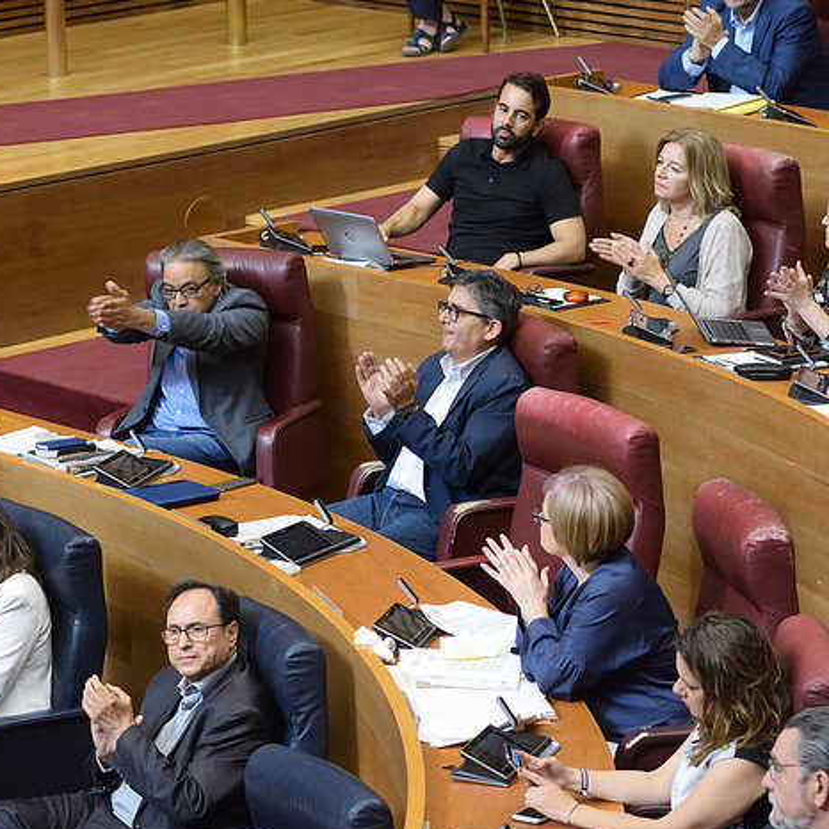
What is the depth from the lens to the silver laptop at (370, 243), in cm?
1116.4
